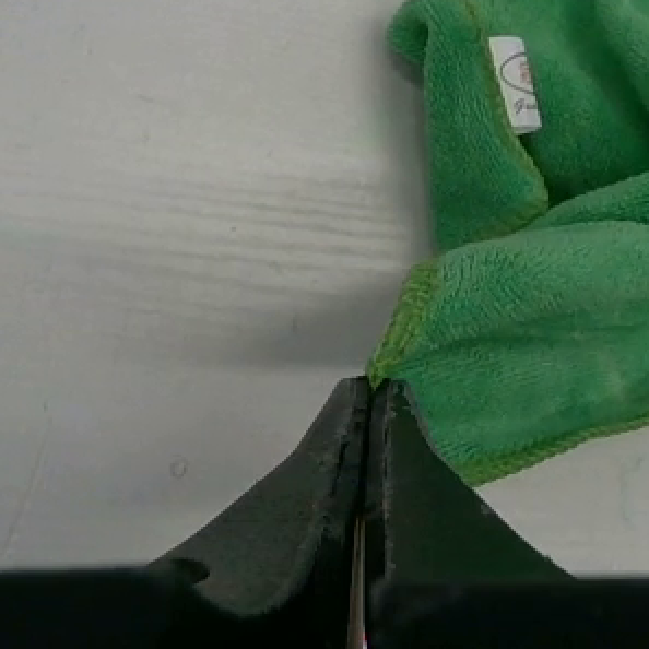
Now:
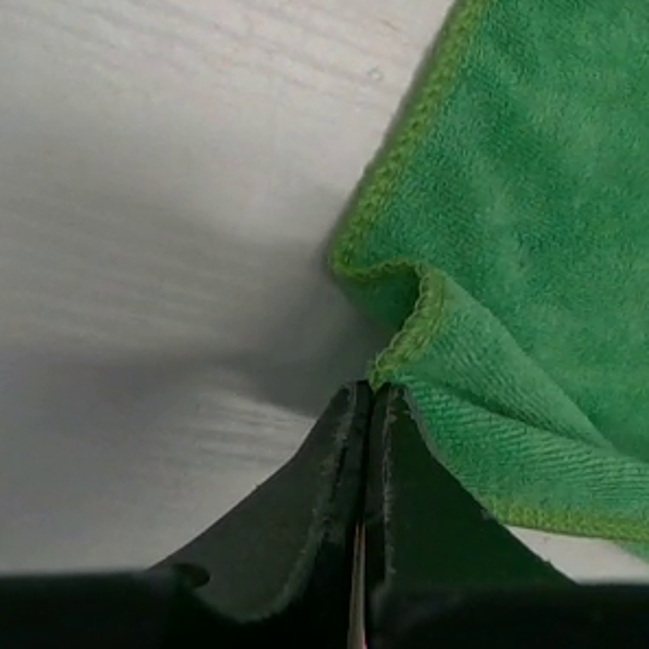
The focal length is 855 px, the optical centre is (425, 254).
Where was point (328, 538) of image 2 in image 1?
on the gripper
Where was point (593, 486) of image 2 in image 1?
hidden
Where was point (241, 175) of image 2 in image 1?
[42, 236]
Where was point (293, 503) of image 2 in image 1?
on the gripper
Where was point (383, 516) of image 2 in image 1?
on the gripper
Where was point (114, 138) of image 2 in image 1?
out of view
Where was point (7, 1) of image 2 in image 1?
out of view
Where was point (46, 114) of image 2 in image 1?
out of view
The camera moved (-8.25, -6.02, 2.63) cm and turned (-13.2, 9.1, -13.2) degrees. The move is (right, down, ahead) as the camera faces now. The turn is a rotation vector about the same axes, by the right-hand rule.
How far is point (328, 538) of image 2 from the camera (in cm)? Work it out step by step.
In image 1: it moves with the camera, so can't triangulate
Estimated depth ≈ 8.2 cm
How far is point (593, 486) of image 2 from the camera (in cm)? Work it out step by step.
In image 1: hidden, so can't triangulate
Estimated depth ≈ 19.7 cm
